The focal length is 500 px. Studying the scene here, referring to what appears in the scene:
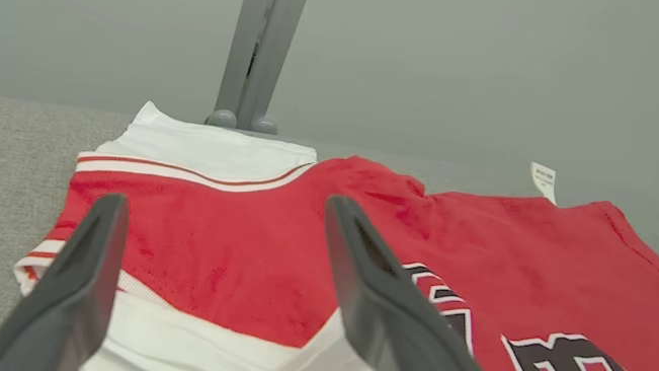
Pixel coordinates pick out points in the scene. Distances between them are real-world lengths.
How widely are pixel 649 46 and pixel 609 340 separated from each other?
74.9cm

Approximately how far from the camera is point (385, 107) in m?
0.75

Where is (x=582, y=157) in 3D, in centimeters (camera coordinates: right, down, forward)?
(43.9, -5.1, 98.1)

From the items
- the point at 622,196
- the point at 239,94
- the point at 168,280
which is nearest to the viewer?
the point at 168,280

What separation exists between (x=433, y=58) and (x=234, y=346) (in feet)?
2.06

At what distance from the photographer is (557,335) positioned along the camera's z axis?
27.7 cm

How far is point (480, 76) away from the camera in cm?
78.7

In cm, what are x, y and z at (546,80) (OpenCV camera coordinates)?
(32.6, -16.3, 84.1)

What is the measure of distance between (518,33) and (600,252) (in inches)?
18.67

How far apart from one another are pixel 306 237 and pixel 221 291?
0.06 meters

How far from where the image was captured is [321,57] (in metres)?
0.67

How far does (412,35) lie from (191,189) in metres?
0.53

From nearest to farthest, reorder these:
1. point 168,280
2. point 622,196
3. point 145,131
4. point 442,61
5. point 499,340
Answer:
point 168,280 → point 499,340 → point 145,131 → point 622,196 → point 442,61

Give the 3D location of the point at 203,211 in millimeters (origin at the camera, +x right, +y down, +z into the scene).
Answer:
(-62, 13, 243)

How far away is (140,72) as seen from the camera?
57.8 cm

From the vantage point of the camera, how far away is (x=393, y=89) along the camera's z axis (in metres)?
0.74

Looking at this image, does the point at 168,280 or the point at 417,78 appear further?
the point at 417,78

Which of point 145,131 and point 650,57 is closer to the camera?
point 145,131

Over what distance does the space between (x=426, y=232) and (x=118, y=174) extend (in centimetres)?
18.5

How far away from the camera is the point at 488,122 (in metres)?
0.85

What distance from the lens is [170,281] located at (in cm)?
20.5

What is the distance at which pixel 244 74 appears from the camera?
640 mm

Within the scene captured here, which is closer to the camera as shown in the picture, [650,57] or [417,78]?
[417,78]
